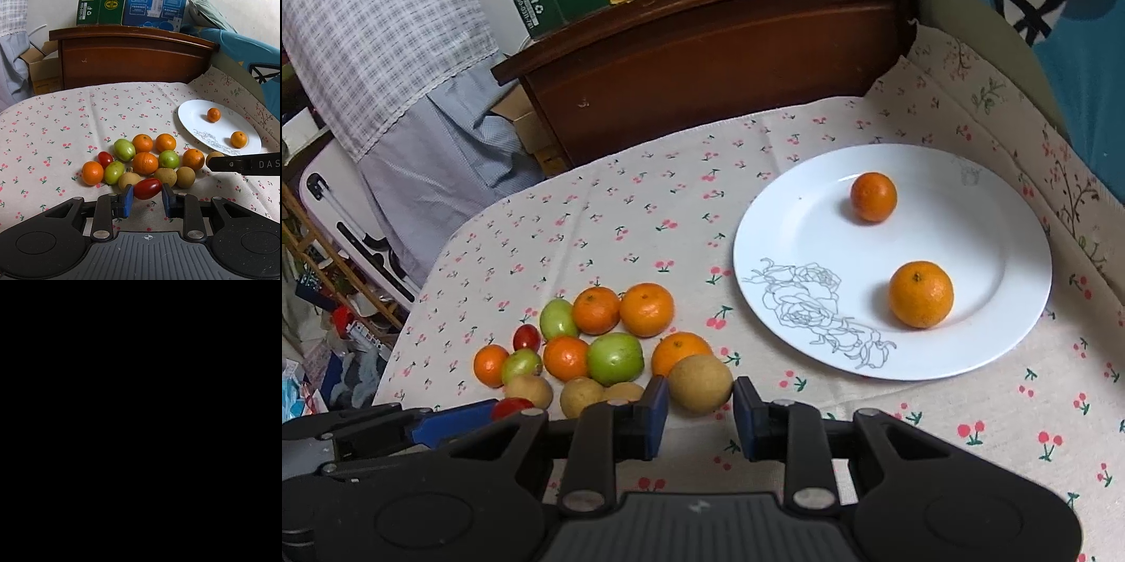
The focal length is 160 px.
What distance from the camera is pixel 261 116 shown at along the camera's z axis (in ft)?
0.991

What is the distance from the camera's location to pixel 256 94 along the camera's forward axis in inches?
12.13

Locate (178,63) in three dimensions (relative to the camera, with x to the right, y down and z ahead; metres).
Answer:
(0.111, -0.234, 0.437)

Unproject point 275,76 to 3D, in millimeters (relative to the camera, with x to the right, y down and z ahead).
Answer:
(299, -150, 243)

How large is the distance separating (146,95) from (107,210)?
34.2 cm

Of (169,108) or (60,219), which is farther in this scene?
(169,108)

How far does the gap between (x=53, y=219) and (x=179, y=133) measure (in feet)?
0.857

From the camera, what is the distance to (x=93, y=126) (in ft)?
0.902

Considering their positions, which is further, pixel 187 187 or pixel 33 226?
pixel 187 187

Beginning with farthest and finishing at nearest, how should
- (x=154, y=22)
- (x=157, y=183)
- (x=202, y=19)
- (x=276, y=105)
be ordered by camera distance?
1. (x=154, y=22)
2. (x=202, y=19)
3. (x=276, y=105)
4. (x=157, y=183)

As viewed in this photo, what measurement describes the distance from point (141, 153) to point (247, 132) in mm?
273

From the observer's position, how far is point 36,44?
1.898 ft

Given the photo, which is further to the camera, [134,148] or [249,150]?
[249,150]

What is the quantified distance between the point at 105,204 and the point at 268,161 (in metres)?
0.124

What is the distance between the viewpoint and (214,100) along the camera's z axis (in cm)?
42.0

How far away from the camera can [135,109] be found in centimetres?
33.2

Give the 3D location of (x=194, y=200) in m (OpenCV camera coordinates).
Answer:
(0.033, 0.037, 0.090)

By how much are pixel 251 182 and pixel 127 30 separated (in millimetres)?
424

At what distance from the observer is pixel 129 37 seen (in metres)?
0.358

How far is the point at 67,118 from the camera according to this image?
28.6 centimetres

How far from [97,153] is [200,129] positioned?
20.2 cm

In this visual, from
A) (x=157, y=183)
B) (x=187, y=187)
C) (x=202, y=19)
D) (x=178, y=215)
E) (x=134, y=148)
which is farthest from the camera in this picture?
(x=202, y=19)

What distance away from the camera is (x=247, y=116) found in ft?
1.123
